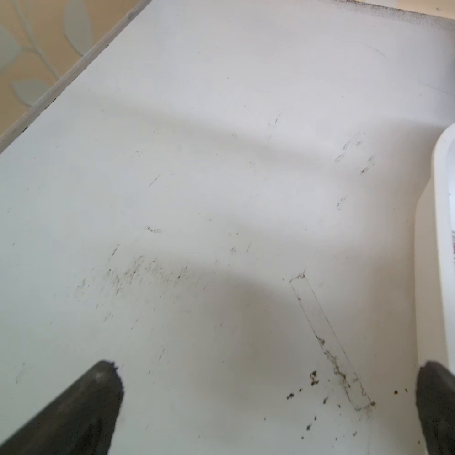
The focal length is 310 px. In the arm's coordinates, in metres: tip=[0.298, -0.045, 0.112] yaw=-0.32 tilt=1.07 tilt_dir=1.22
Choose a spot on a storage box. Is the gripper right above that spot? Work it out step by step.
Storage box: pixel (431, 225)
Spot straight below the gripper: (259, 403)
Error right in the picture ≈ 0.093 m
Error up in the picture ≈ 0.076 m
Picture right, in the arm's axes = (cos(yaw), sin(yaw)) = (cos(-0.32), sin(-0.32)) = (0.949, -0.315)
Picture up, in the arm's axes = (-sin(yaw), cos(yaw)) = (0.315, 0.949)
Move = error right × picture right + error up × picture up = 0.093 × (0.949, -0.315) + 0.076 × (0.315, 0.949) = (0.112, 0.043) m
New position = tip + move = (0.298, -0.045) + (0.112, 0.043) = (0.410, -0.002) m
Distance to move = √(0.112² + 0.043²) = 0.120 m
Lined up (within 0.02 m)? 0.120 ≥ 0.02, so no
